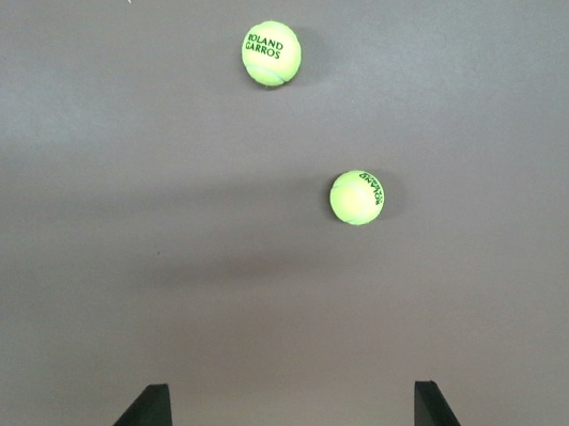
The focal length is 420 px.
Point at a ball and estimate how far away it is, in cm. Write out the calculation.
Position in the image: (271, 49)
Endpoints: (245, 66), (298, 40)
Size in the image = √((298 − 245)² + (66 − 40)²) = 59 px
Actual size ≈ 6.6 cm
Depth = focal length × actual size / size in the image = 420 × 6.6 / 59 = 47.0 cm
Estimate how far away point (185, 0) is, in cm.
49.0
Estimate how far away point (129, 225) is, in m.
0.57
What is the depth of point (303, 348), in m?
0.62
